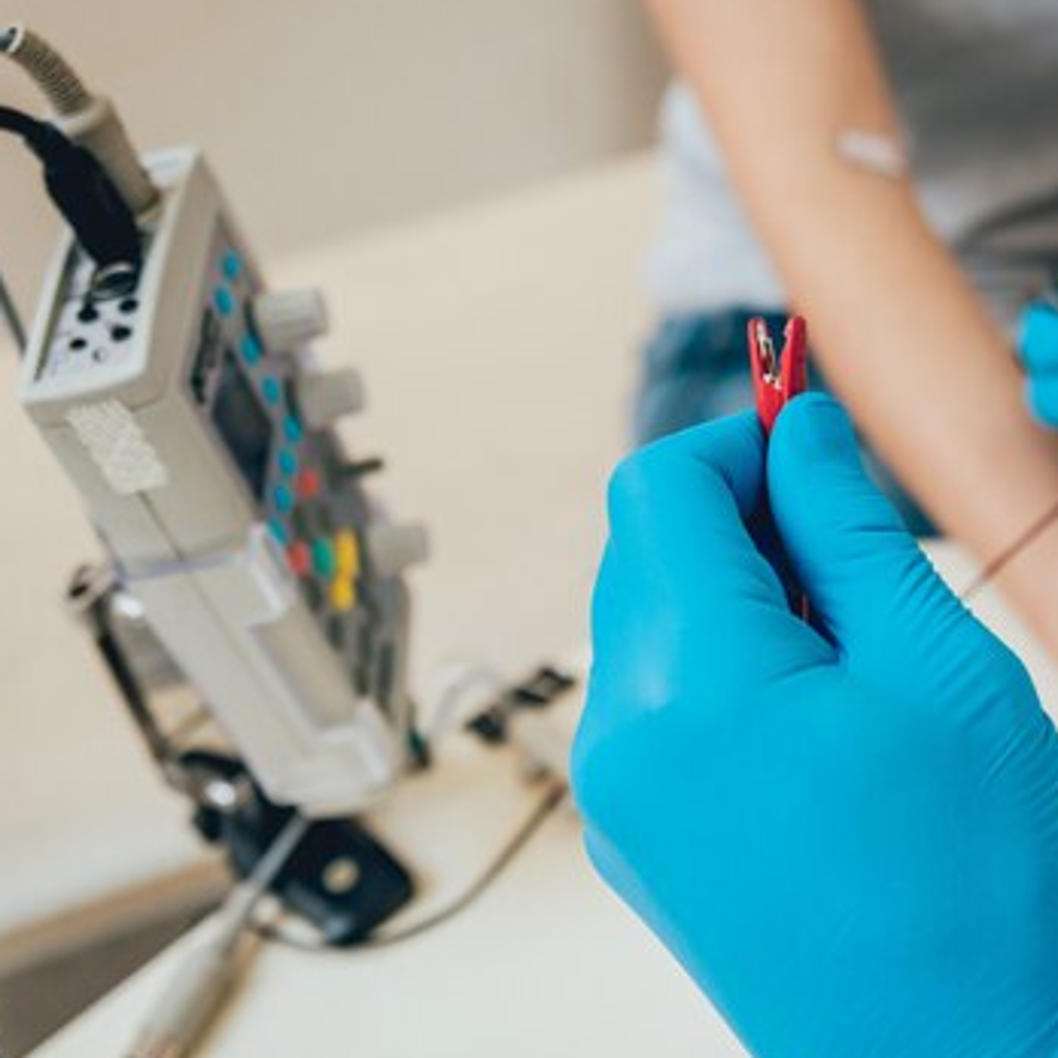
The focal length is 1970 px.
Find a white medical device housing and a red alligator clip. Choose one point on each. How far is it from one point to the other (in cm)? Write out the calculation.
White medical device housing: pixel (235, 497), depth ≈ 48.4 cm
Red alligator clip: pixel (776, 369), depth ≈ 41.5 cm
Difference across the image ≈ 13.6 cm
Depth difference = 48.4 − 41.5 = 6.9 cm
Total distance = √(difference across the image² + depth difference²) = √(13.6² + 6.9²) = 15.3 cm
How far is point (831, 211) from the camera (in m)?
0.658
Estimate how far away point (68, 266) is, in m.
0.472
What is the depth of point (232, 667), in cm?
50.8
